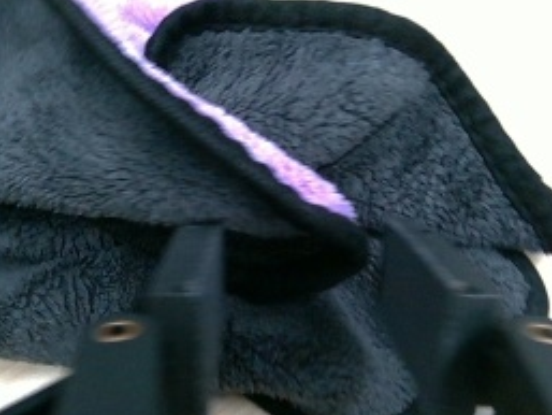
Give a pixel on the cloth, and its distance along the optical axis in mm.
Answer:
(74,168), 93 mm

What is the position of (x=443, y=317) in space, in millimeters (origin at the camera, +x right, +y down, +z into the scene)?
(26, 17, 74)

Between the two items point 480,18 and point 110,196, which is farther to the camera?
point 480,18

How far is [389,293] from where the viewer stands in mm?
95

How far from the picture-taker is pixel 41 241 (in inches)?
4.01

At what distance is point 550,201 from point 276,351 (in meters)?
0.089

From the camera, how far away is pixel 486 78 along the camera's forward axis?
192 millimetres

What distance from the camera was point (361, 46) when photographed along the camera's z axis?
0.409 feet

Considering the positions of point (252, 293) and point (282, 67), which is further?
point (282, 67)

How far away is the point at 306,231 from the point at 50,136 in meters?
0.056

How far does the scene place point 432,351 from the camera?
0.252 feet

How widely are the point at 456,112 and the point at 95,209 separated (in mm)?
93

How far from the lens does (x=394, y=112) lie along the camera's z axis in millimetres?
121

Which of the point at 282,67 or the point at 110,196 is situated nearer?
the point at 110,196

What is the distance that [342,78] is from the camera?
120mm

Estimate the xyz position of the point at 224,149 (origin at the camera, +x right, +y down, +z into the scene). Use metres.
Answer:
(-0.010, -0.011, 0.092)

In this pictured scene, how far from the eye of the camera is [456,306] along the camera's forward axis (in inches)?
2.82

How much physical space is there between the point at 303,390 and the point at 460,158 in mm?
75
